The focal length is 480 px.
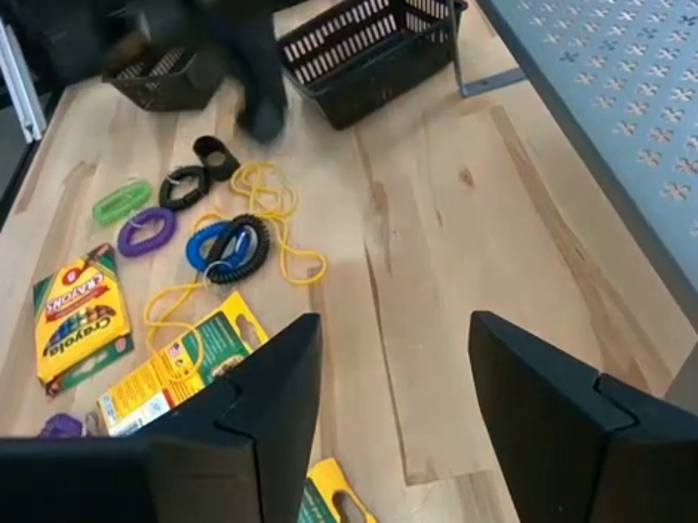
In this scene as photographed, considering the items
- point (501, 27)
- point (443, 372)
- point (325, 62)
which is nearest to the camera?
point (501, 27)

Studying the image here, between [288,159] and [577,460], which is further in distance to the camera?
[288,159]

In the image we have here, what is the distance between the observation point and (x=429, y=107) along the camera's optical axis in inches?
16.12

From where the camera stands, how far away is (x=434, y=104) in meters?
0.410

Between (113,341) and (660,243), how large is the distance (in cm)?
34.8

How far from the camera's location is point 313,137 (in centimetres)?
43.2

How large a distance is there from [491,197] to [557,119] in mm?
148

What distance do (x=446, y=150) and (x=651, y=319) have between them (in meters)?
0.188

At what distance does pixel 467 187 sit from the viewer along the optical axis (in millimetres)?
347

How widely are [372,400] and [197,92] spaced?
0.374 meters

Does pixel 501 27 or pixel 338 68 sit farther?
pixel 338 68

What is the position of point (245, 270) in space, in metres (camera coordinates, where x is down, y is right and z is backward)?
(0.006, -0.075, -0.352)

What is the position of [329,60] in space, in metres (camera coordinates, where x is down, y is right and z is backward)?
(-0.194, -0.018, -0.464)

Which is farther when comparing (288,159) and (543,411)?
(288,159)

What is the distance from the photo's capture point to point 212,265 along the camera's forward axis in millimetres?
356

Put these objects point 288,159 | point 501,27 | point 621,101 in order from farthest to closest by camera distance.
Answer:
point 288,159 → point 501,27 → point 621,101

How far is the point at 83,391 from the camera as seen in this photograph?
1.116ft

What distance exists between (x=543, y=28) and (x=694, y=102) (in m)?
0.074

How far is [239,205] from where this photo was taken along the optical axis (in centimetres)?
40.7

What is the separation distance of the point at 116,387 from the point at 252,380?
292mm

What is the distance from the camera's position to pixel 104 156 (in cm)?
51.3

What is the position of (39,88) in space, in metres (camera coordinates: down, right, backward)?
(-0.226, -0.403, -0.631)

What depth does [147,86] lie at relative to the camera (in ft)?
1.635
